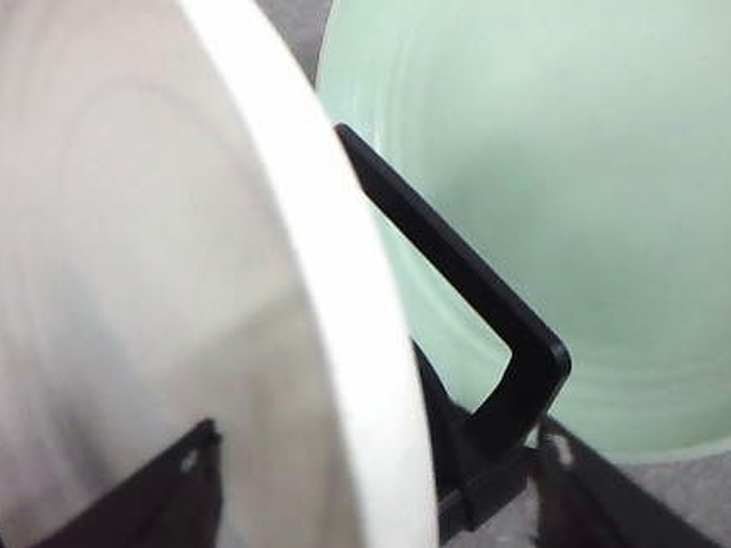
Question: Estimate depth: point (82, 358). (Unit: centimetres)
Answer: 21.9 cm.

Question: Can you tell how far point (44, 170) is from the camera? (Unit: centimetres)
Answer: 20.7 cm.

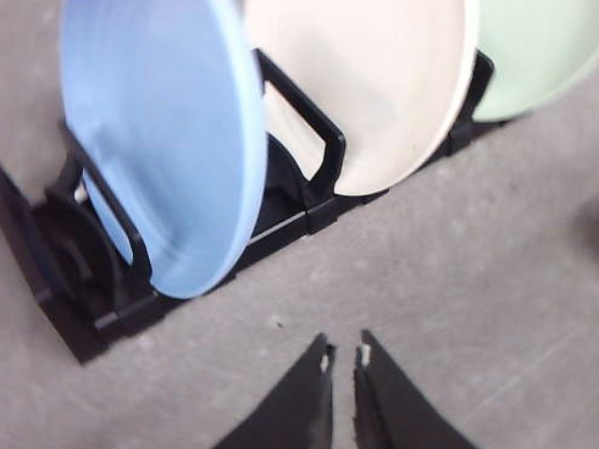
Question: Estimate depth: point (512, 136). (Unit: centimetres)
Answer: 46.5 cm.

Question: Can you tell how far point (575, 148) is from the camera? (Unit: centimetres)
Answer: 45.8 cm.

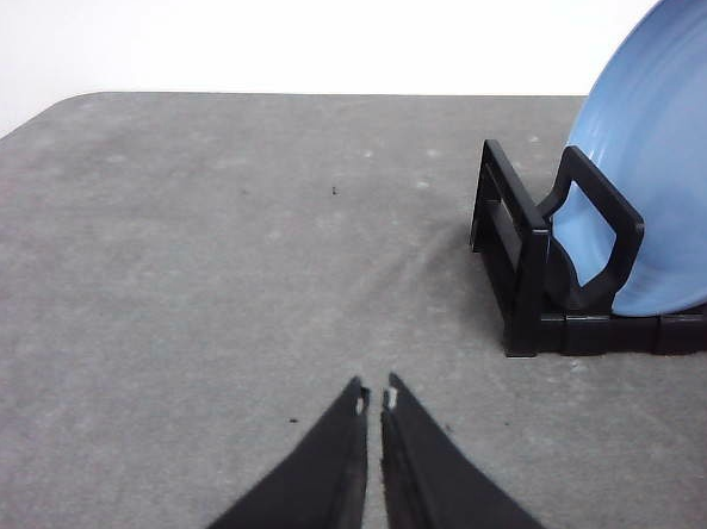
Question: Estimate depth: point (109, 172). (Unit: centimetres)
Answer: 51.0 cm.

Question: Can you tell how far point (510, 319) is from the camera? (Unit: centimetres)
Answer: 28.9 cm.

